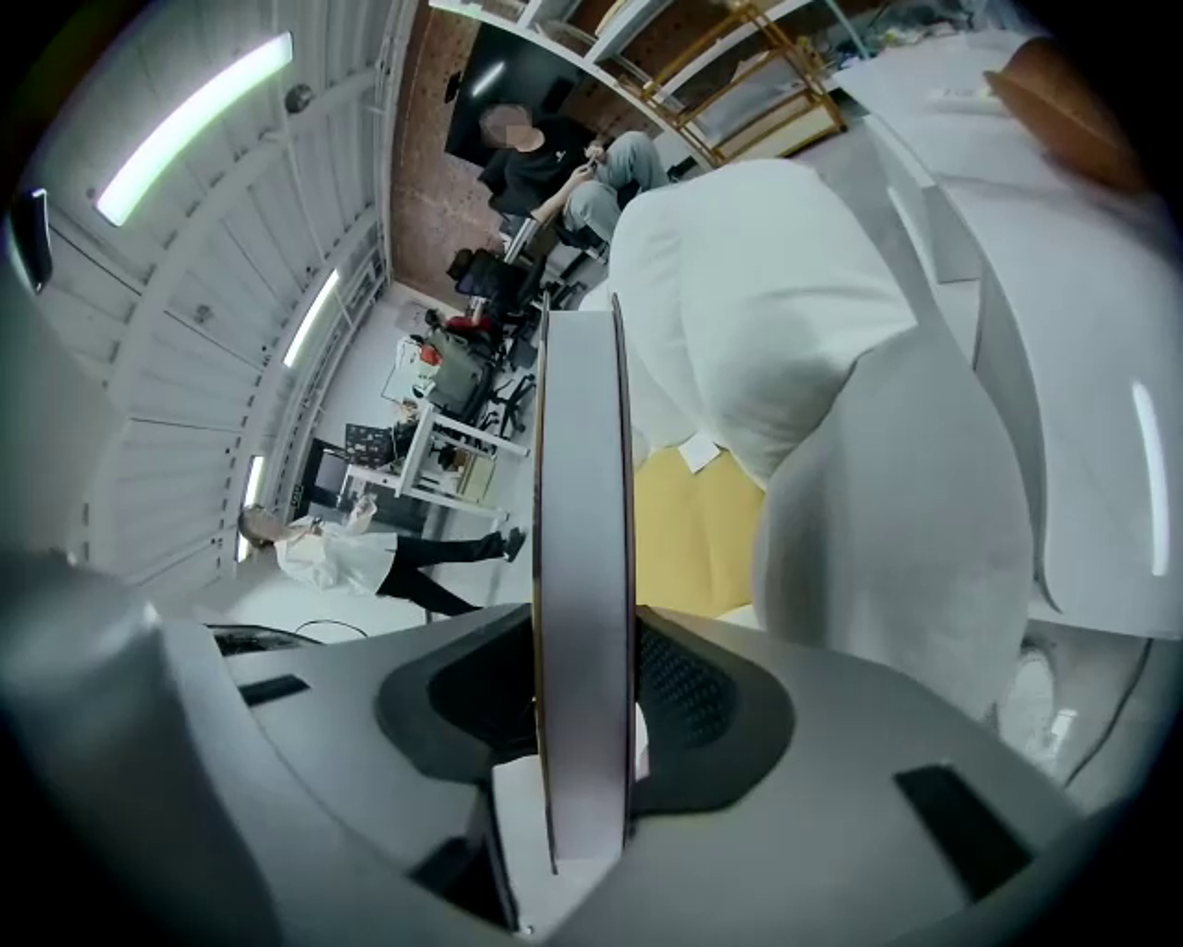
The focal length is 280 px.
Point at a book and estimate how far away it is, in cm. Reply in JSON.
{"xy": [583, 463], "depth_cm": 9.2}
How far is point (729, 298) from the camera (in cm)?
18.1
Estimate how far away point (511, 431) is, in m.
2.635
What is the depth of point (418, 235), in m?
2.899
